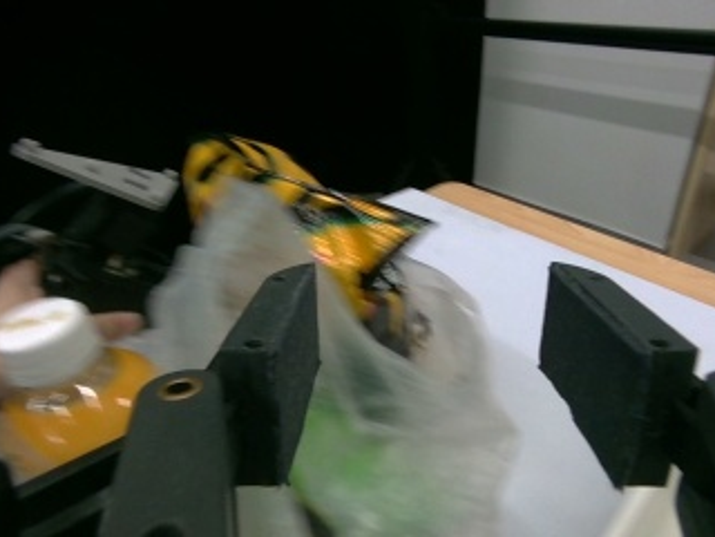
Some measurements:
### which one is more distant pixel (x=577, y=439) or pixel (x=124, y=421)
Pixel (x=577, y=439).

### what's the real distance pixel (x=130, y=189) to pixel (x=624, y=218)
Around 59.1 inches.

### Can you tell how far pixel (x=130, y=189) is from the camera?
Around 11.2 inches.

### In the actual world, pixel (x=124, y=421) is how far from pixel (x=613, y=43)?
Around 46.4 inches.

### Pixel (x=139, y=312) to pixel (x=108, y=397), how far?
Around 4.5 inches.

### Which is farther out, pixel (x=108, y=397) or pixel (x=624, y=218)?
Pixel (x=624, y=218).

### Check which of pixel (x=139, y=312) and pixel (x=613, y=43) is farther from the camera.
Pixel (x=613, y=43).

